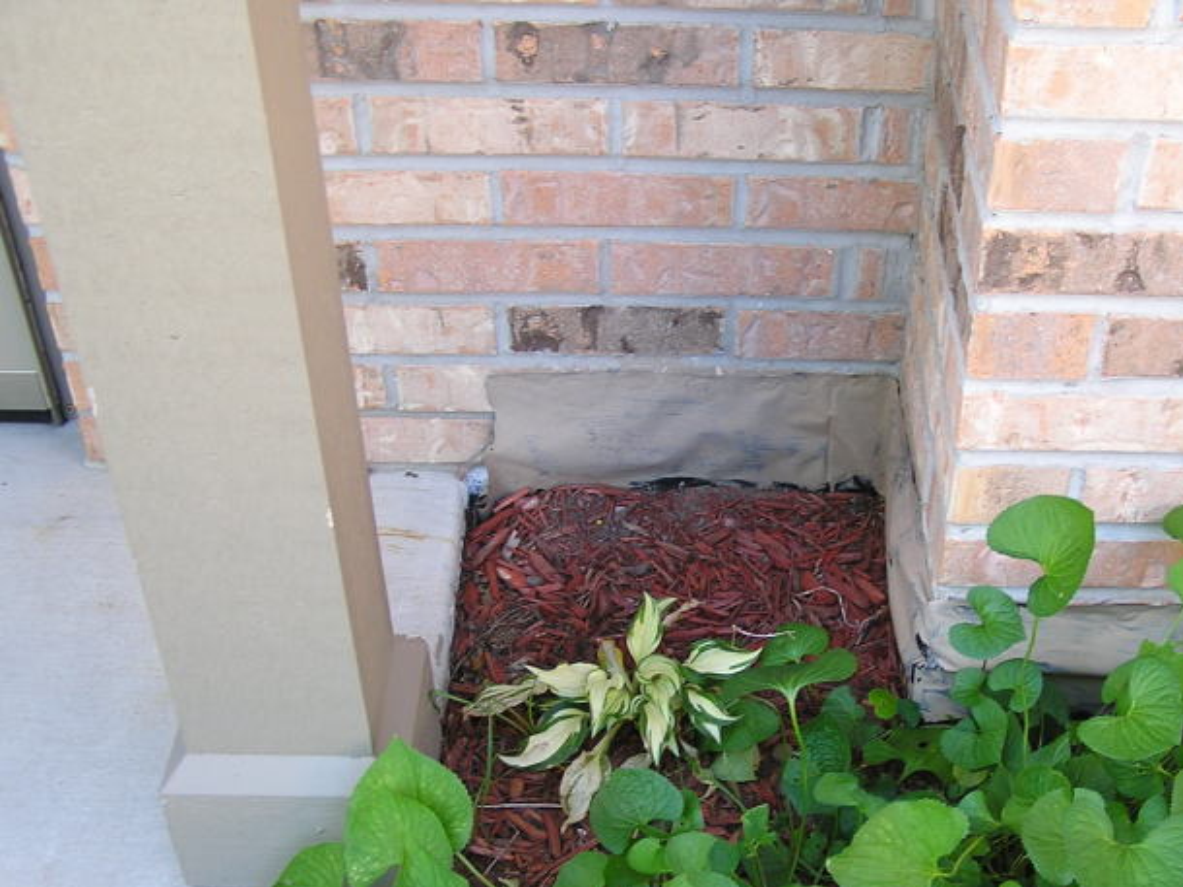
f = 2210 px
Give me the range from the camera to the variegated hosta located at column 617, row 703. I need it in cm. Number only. 173.6
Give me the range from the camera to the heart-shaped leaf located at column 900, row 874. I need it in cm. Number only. 146.0
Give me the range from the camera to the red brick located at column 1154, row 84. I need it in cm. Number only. 148.8
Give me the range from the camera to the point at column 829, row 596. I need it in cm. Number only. 193.2
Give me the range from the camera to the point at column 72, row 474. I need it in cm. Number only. 201.8
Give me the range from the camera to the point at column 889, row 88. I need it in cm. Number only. 182.4
